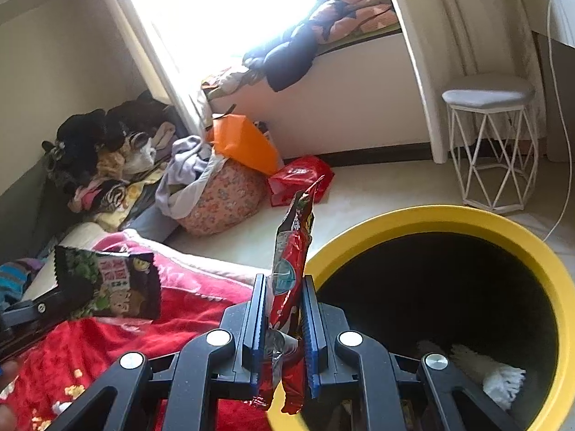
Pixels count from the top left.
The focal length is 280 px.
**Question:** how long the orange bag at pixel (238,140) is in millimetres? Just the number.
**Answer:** 407

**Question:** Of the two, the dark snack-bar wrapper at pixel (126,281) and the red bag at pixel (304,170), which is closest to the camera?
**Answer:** dark snack-bar wrapper

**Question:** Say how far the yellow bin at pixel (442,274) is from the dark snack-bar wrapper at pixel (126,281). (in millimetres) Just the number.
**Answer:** 293

